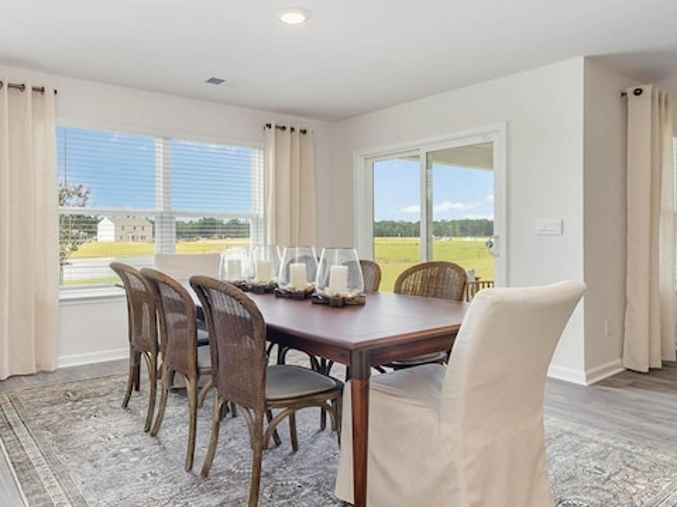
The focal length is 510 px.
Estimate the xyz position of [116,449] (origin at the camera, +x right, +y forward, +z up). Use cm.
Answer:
(-111, 250, -98)

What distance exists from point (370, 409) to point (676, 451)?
1.73 meters

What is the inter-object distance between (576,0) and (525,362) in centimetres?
214

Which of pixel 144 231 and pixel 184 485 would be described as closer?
pixel 184 485

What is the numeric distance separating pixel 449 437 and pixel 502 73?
3.27 meters

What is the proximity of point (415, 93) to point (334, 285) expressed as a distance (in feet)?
9.25

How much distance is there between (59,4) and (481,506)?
313 cm

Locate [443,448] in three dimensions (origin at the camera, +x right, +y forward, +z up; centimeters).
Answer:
(34, 172, -64)

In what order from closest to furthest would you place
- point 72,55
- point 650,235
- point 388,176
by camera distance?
point 72,55
point 650,235
point 388,176

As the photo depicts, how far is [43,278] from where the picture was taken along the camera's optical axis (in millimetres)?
3835

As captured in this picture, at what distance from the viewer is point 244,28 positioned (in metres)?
3.13

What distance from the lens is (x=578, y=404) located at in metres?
3.37

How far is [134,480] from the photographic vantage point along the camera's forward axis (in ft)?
7.20

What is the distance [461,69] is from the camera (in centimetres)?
401

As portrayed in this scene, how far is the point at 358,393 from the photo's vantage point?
1762 mm

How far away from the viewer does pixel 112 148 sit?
4301 mm

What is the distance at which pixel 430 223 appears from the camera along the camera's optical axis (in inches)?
196

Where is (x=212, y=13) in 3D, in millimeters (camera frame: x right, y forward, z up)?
(-724, 2900, 1374)

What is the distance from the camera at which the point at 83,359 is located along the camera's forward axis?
4.14 metres

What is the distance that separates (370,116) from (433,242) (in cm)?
152

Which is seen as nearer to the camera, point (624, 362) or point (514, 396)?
point (514, 396)

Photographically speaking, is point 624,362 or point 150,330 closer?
point 150,330

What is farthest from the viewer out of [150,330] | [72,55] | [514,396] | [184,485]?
[72,55]
